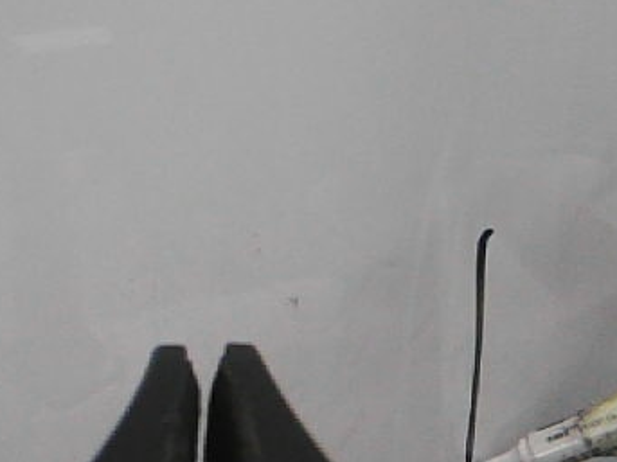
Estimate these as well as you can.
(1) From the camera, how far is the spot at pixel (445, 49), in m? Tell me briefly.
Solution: The estimated depth of the spot at pixel (445, 49) from the camera is 0.274m.
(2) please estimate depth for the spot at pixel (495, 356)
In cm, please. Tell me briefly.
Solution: The spot at pixel (495, 356) has a depth from the camera of 33.3cm.
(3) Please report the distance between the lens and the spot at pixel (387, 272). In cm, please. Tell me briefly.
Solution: Relative to the camera, the spot at pixel (387, 272) sits at a depth of 28.5cm.
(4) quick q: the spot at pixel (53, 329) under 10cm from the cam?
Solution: No.
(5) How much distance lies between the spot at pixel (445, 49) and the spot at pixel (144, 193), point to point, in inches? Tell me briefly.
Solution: The estimated distance from the spot at pixel (144, 193) to the spot at pixel (445, 49) is 4.3in.
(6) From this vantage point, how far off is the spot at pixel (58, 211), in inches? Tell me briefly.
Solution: From the viewpoint of this photo, the spot at pixel (58, 211) is 8.2in away.
